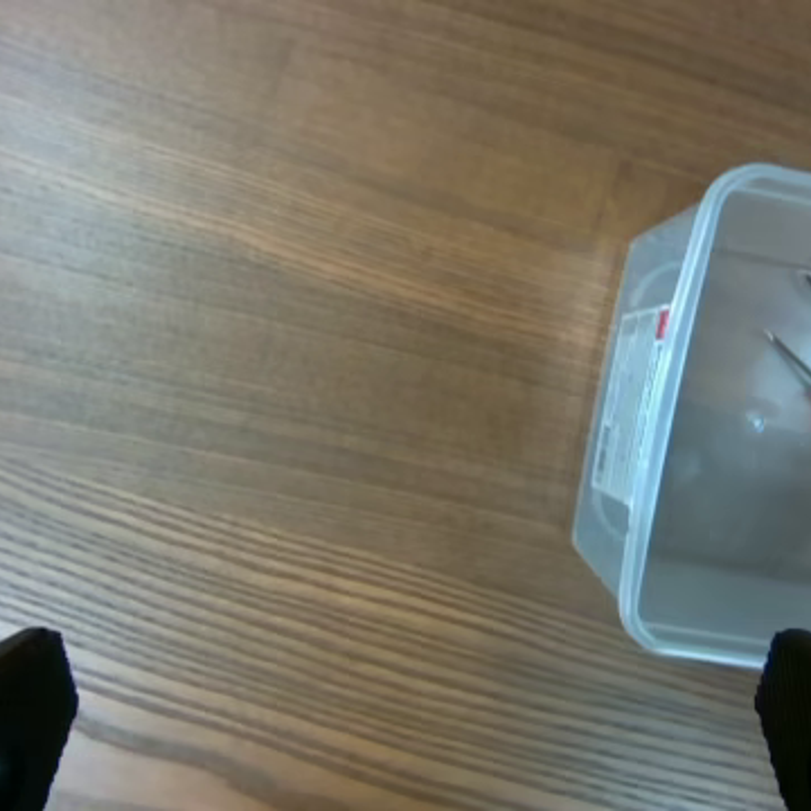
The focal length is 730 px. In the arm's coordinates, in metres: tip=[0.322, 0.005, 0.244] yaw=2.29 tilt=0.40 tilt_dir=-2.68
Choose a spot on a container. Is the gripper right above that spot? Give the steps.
Container: pixel (749, 537)
Where the gripper would land: (364, 440)
Gap right in the picture ~ 0.200 m
Gap up in the picture ~ -0.051 m
Picture right, in the arm's axes = (cos(yaw), sin(yaw)) = (cos(2.29), sin(2.29)) = (-0.659, 0.752)
Picture up, in the arm's axes = (-sin(yaw), cos(yaw)) = (-0.752, -0.659)
Move = gap right * picture right + gap up * picture up = 0.200 * (-0.659, 0.752) + (-0.051) * (-0.752, -0.659) = (-0.093, 0.184) m
Target = tip + move = (0.322, 0.005) + (-0.093, 0.184) = (0.229, 0.189) m
Distance to move = sqrt((-0.093)**2 + 0.184**2) = 0.206 m
Lined up (within 0.02 m)? 0.206 >= 0.02, so no
